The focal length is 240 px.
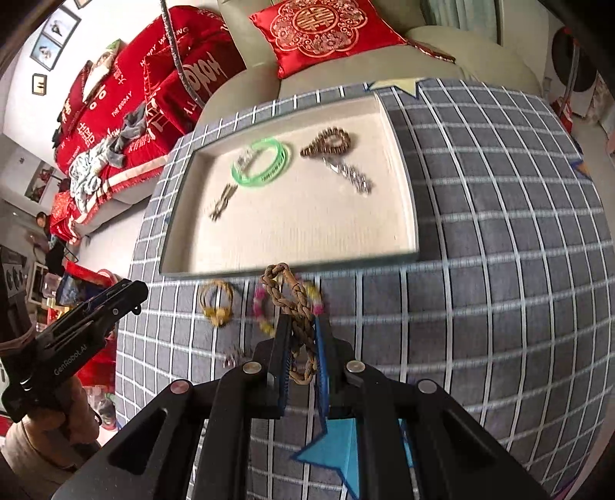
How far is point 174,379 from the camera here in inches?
9.85

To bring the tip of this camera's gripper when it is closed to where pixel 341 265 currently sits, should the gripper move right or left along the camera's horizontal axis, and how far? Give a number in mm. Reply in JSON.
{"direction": "right", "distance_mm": 32}

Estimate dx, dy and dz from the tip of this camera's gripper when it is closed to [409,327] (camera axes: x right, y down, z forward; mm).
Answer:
(88, 18, 46)

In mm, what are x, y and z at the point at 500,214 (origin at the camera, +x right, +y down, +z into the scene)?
(193, -46, 165)

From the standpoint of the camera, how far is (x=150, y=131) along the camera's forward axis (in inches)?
26.58

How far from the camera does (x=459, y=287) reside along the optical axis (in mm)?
168

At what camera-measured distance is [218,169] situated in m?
0.327

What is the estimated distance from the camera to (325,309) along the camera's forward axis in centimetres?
20.8

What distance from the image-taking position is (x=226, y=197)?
29.6 cm

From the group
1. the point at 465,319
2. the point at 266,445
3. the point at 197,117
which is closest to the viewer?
the point at 465,319

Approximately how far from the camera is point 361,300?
198mm

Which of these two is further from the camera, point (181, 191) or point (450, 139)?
point (181, 191)

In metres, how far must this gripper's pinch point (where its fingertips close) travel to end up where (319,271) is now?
0.093

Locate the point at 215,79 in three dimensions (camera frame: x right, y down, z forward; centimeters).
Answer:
(-39.1, -83.7, 78.8)

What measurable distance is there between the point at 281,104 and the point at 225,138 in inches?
4.58

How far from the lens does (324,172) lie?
0.249 meters

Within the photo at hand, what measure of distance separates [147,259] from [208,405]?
374mm

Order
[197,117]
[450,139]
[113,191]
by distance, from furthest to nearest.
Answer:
[113,191] > [197,117] > [450,139]

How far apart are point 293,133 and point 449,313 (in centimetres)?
28.5

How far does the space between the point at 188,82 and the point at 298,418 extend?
0.880 m

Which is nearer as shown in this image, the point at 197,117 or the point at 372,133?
the point at 372,133

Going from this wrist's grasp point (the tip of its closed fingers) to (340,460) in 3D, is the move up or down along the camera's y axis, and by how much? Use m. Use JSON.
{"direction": "down", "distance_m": 0.144}

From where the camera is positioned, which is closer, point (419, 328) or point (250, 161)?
point (419, 328)

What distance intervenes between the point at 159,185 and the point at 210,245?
0.246 m

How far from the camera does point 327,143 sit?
257mm

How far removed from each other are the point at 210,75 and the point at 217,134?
743 mm

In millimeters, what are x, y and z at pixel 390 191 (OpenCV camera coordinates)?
(88, -70, 215)
